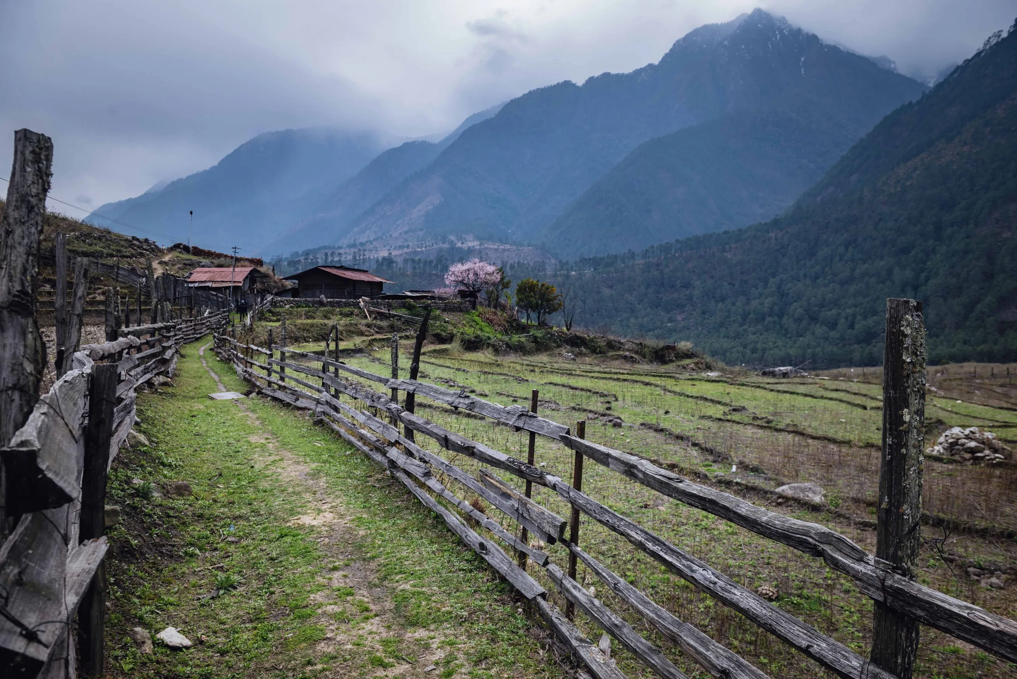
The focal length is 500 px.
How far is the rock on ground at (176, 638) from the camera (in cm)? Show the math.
Endpoints: (163, 630), (188, 647)
Physical span ≈ 24.4 cm
Span in pixels = √((188 − 163)² + (647 − 630)²) = 30 px
Depth = focal length × physical span ÷ span in pixels = 500 × 24.4 ÷ 30 = 406.7 cm
